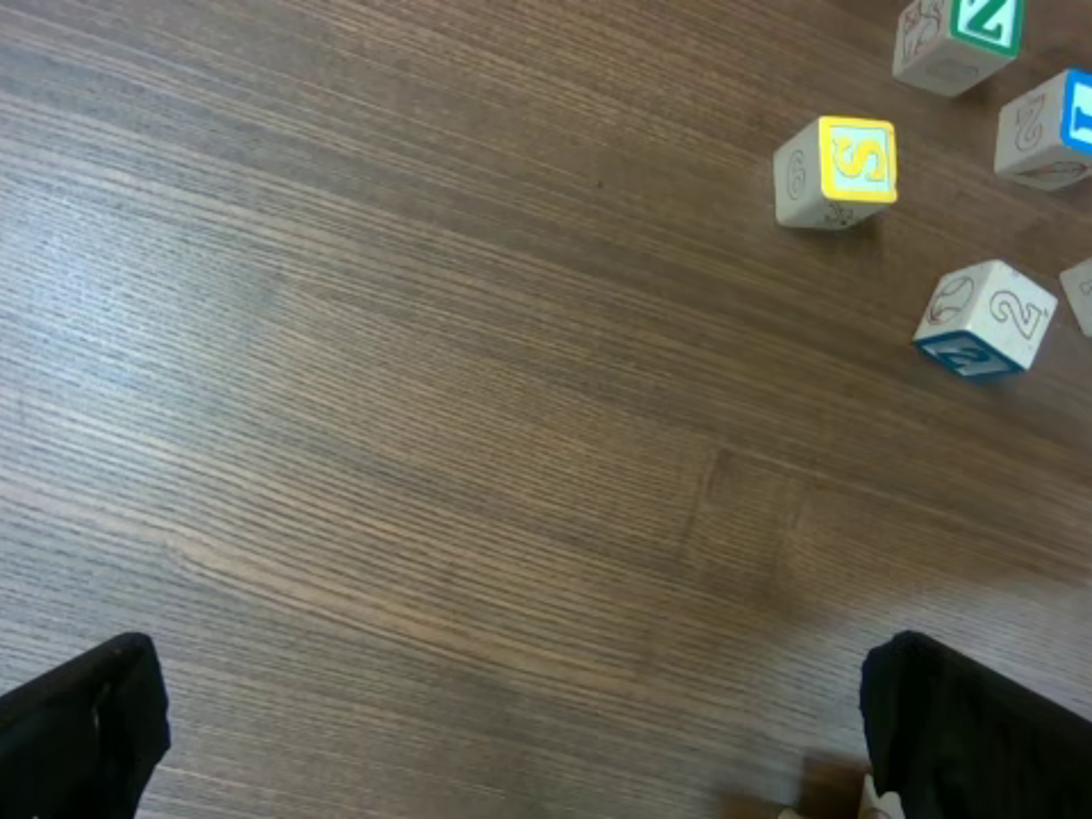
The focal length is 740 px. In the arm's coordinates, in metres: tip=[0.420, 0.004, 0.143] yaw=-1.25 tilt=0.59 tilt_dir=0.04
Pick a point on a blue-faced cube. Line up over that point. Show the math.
Blue-faced cube: at (1063, 139)
Spot straight below the gripper: (441, 560)
Gap right in the picture: about 0.224 m
Gap up in the picture: about 0.155 m
Picture right, in the arm's axes = (cos(yaw), sin(yaw)) = (cos(-1.25), sin(-1.25)) = (0.315, -0.949)
Picture up, in the arm's axes = (-sin(yaw), cos(yaw)) = (0.949, 0.315)
Move = gap right * picture right + gap up * picture up = 0.224 * (0.315, -0.949) + 0.155 * (0.949, 0.315) = (0.218, -0.164) m
Target = tip + move = (0.420, 0.004) + (0.218, -0.164) = (0.638, -0.160) m
Length of the move = sqrt(0.218^2 + (-0.164)^2) = 0.273 m
Lined up already (within 0.02 m)? 0.273 >= 0.02, so no
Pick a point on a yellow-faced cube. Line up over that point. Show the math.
Yellow-faced cube: at (836, 171)
Spot straight below the gripper: (441, 560)
Gap right in the picture: about 0.129 m
Gap up in the picture: about 0.133 m
Picture right, in the arm's axes = (cos(yaw), sin(yaw)) = (cos(-1.25), sin(-1.25)) = (0.315, -0.949)
Picture up, in the arm's axes = (-sin(yaw), cos(yaw)) = (0.949, 0.315)
Move = gap right * picture right + gap up * picture up = 0.129 * (0.315, -0.949) + 0.133 * (0.949, 0.315) = (0.167, -0.081) m
Target = tip + move = (0.420, 0.004) + (0.167, -0.081) = (0.587, -0.077) m
Length of the move = sqrt(0.167^2 + (-0.081)^2) = 0.186 m
Lined up already (within 0.02 m)? 0.186 >= 0.02, so no
